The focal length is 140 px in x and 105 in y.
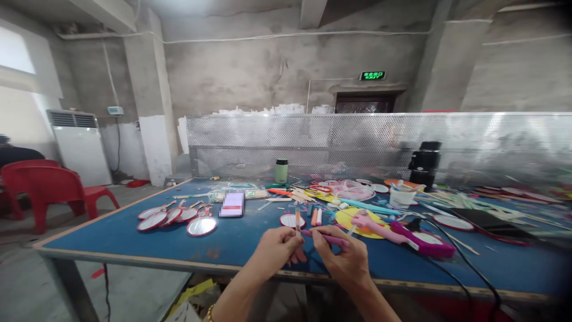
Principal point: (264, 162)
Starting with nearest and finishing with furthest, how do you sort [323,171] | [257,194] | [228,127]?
1. [257,194]
2. [228,127]
3. [323,171]

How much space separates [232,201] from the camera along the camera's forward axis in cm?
50.4

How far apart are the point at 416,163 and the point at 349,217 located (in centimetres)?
63.7

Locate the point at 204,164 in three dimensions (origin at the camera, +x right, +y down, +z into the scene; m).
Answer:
(-0.389, 0.019, 0.903)

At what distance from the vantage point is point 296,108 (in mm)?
2379

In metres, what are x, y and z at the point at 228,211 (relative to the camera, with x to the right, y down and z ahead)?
(-0.112, 0.208, 0.439)

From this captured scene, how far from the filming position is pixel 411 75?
75.79 inches

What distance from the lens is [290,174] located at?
3.254 ft

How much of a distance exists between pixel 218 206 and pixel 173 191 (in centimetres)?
34.7

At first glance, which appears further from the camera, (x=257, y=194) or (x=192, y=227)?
(x=257, y=194)

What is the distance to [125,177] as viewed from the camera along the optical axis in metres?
4.152

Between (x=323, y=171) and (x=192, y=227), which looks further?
(x=323, y=171)

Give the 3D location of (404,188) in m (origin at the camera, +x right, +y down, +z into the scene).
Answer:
(0.556, 0.140, 0.552)

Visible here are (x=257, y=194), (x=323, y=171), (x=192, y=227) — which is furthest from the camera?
(x=323, y=171)

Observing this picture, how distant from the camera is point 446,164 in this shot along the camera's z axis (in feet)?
2.170

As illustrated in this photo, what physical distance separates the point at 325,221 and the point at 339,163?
73.3 cm

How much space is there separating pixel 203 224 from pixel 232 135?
69.3 centimetres

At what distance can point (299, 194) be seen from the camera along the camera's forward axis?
619 millimetres

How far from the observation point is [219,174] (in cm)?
90.9

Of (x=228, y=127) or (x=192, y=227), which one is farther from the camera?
(x=228, y=127)

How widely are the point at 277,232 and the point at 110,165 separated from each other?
19.487 ft

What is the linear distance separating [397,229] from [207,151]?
92.5 cm

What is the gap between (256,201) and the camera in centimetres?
55.1
